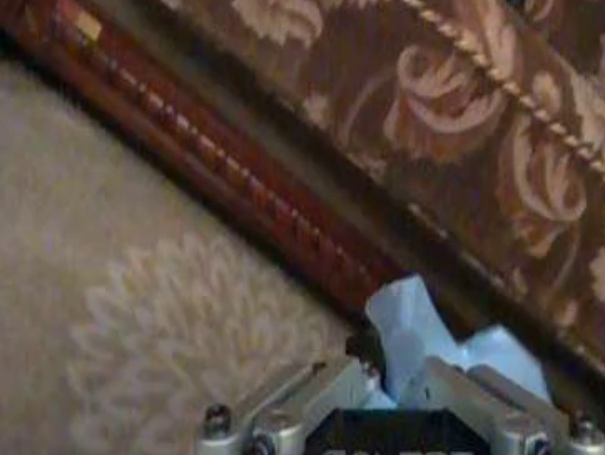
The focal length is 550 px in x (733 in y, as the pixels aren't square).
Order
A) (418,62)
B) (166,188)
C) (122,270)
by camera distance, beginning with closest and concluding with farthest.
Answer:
1. (418,62)
2. (122,270)
3. (166,188)

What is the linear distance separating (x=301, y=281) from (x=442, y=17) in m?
0.443

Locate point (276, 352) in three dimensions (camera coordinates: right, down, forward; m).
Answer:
(-0.035, 0.134, 0.810)

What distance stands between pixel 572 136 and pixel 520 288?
161 mm

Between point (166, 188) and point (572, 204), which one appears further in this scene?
point (166, 188)

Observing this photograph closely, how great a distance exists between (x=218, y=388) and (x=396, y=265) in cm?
28.9

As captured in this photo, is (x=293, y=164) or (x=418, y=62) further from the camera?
(x=293, y=164)

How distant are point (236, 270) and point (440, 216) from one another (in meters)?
0.335

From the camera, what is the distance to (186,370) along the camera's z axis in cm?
70.0

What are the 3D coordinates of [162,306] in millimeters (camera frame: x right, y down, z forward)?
(-178, 75, 733)

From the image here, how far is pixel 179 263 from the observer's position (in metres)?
0.792

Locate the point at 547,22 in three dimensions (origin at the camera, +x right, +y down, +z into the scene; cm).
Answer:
(54.8, -34.3, 114.5)

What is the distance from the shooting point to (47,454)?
557mm

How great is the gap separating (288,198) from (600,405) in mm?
567

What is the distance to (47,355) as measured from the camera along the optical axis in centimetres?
60.9

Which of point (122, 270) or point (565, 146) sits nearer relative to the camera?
point (565, 146)

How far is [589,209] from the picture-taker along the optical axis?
2.159 ft

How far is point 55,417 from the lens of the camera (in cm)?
58.1

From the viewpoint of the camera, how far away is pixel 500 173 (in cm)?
64.3

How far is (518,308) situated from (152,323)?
1.553ft

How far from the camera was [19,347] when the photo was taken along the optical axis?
0.597 meters

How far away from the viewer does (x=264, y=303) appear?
0.851 m

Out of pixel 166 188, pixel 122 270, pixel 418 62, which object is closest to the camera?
pixel 418 62
